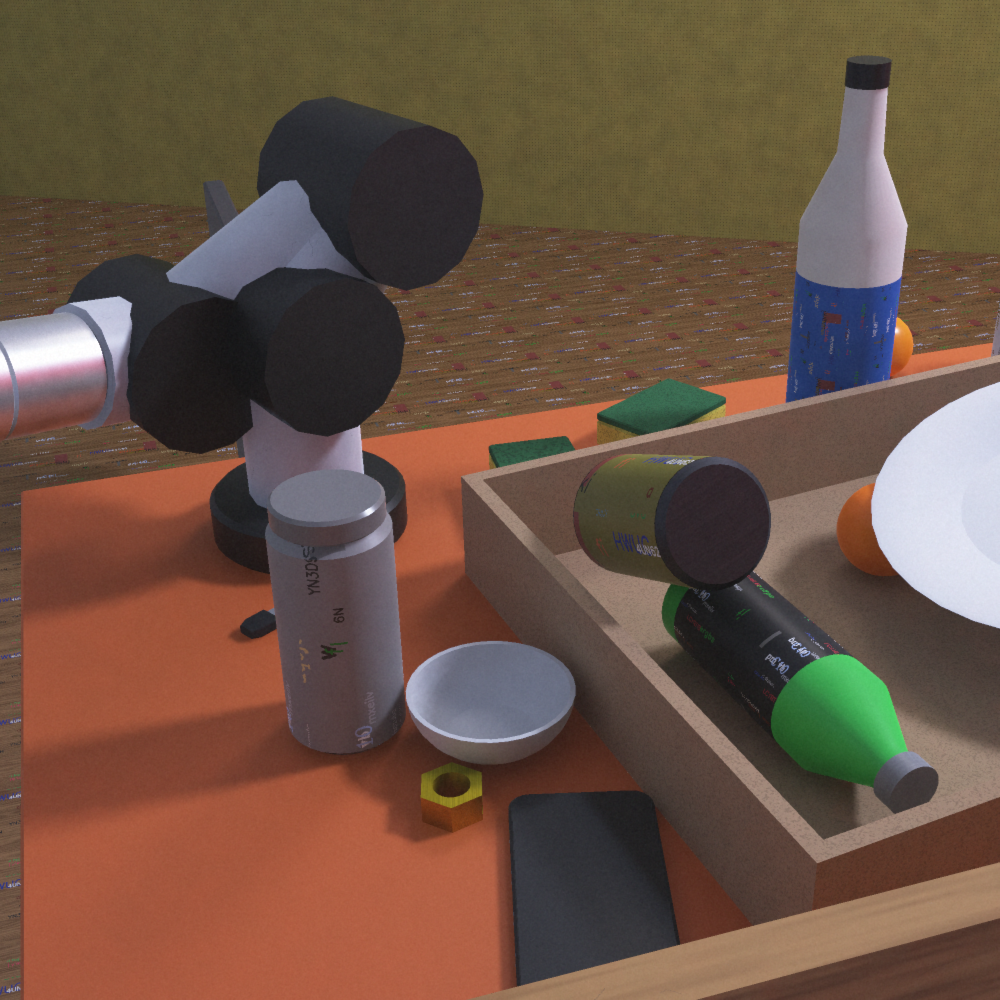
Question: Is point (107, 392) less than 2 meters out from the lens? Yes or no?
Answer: yes

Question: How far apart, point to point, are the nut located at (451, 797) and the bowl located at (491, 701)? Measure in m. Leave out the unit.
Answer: 0.101

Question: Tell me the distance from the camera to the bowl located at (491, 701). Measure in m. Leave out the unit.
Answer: 0.817

